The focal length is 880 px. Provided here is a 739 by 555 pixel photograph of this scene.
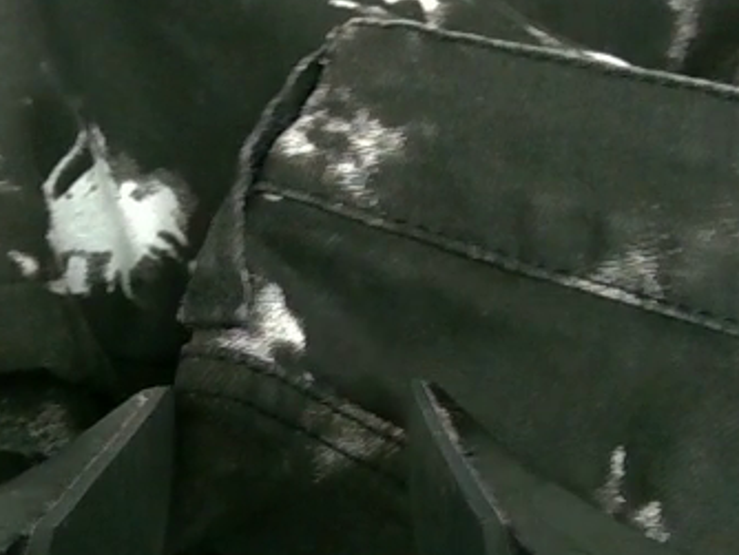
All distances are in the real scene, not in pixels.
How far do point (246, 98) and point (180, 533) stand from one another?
8.5 cm

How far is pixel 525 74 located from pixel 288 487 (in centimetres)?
7.8

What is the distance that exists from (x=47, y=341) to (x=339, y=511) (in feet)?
0.192

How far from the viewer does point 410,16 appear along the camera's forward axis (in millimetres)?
179

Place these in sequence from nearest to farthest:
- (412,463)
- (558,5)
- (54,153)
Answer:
1. (412,463)
2. (54,153)
3. (558,5)

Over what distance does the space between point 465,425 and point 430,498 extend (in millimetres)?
11

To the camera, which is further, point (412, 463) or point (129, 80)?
point (129, 80)

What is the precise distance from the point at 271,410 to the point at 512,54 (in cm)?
7.1

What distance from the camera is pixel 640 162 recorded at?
0.456ft

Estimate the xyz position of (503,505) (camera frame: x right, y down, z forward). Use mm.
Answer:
(14, 24, 92)

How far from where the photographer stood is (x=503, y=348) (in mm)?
138

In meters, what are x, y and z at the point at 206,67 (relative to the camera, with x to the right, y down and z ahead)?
(-0.034, -0.043, 0.179)

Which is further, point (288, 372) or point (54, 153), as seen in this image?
point (54, 153)

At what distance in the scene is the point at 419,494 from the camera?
133 mm

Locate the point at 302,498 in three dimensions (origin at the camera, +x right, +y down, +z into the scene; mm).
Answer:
(-11, 37, 143)

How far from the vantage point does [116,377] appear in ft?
0.528

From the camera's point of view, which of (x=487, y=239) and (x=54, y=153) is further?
(x=54, y=153)

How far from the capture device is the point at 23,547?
0.262 feet

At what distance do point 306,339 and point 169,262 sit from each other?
3.8cm

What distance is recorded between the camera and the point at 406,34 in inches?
6.02

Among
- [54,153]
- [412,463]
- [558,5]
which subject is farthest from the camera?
[558,5]

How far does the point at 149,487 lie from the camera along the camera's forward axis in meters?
0.125

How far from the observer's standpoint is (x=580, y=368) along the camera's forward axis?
0.136 meters
